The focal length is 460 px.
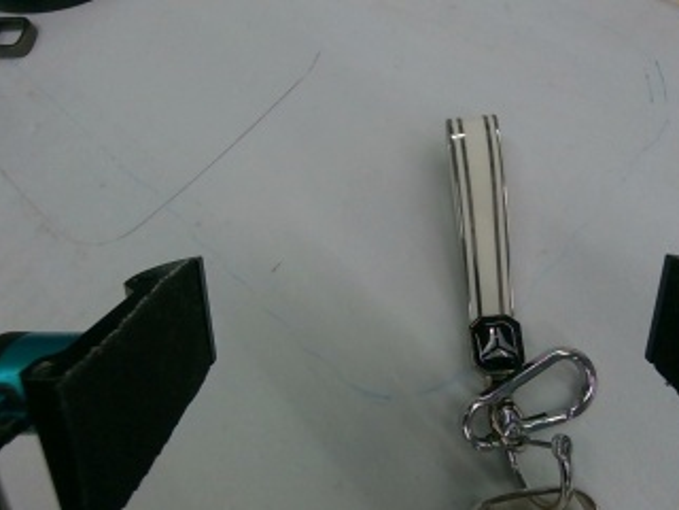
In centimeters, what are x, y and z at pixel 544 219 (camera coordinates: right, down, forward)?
(7.4, -1.3, 16.0)

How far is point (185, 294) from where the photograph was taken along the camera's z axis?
0.089 metres

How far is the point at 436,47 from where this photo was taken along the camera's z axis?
0.195 metres

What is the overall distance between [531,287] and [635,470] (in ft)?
0.203

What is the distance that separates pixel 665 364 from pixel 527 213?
3.35 inches

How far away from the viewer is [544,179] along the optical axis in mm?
165

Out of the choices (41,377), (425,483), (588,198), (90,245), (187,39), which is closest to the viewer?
(41,377)

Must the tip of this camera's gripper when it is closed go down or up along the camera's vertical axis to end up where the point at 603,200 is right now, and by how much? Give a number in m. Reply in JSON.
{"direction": "up", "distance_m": 0.026}

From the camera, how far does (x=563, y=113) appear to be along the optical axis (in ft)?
0.569

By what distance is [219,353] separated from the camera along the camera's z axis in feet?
0.539

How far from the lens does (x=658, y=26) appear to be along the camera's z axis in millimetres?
179

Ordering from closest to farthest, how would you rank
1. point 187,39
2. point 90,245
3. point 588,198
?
1. point 588,198
2. point 90,245
3. point 187,39

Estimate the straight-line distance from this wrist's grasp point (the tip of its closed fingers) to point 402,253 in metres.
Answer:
0.054

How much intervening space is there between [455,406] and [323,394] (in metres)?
0.043

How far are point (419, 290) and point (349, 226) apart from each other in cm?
3.6

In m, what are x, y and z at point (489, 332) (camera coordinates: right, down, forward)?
(0.047, 0.024, 0.141)

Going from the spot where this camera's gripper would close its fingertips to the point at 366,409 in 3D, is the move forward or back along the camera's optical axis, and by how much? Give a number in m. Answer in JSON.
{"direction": "forward", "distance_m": 0.038}

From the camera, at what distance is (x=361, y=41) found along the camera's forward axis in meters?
0.203

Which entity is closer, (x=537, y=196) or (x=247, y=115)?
(x=537, y=196)

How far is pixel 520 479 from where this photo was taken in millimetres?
133

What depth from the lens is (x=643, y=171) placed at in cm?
15.9

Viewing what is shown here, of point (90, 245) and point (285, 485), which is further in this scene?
point (90, 245)

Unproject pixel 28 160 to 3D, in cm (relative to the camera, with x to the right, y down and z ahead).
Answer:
(-13.4, -4.1, 21.1)

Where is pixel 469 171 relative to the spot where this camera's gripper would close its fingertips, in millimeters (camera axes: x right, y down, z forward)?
(25, -34, 38)

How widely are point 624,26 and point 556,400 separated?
15.7cm
